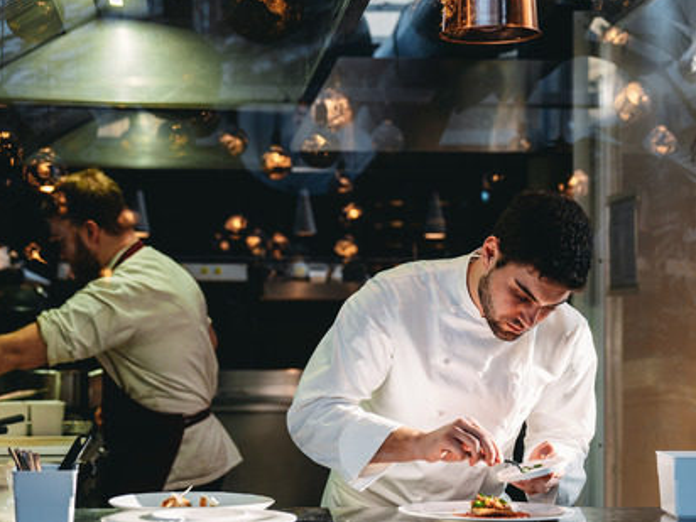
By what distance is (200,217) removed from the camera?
5574mm

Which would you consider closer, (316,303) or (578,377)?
(578,377)

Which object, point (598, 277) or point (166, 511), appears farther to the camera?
point (598, 277)

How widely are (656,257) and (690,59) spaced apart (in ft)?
2.59

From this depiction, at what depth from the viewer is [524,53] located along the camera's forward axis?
17.4ft

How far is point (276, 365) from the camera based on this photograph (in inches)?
217

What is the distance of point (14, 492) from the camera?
2.13 m

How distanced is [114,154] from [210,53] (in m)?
0.61

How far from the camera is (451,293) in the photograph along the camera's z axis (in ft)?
9.77

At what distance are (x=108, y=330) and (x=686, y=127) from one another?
7.11 ft

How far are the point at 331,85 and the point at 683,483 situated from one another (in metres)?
3.23

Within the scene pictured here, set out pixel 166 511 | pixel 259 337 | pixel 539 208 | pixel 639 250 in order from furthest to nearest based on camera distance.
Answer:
pixel 259 337
pixel 639 250
pixel 539 208
pixel 166 511

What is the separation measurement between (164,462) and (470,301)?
5.74 feet

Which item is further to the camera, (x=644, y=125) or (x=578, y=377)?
(x=644, y=125)

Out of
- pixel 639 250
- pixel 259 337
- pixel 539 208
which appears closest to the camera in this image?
pixel 539 208

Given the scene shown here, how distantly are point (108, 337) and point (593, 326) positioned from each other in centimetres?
205

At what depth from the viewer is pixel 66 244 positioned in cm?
486

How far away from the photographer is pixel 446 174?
5460 mm

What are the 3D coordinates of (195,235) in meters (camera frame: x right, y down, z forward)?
(-0.70, -0.12, 5.59)

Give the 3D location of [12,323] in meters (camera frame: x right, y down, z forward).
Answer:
(-1.33, 0.25, 4.89)

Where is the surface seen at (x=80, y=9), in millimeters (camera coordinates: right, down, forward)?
(-1025, -968, 4678)

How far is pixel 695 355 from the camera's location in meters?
4.15

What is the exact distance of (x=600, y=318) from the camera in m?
5.01
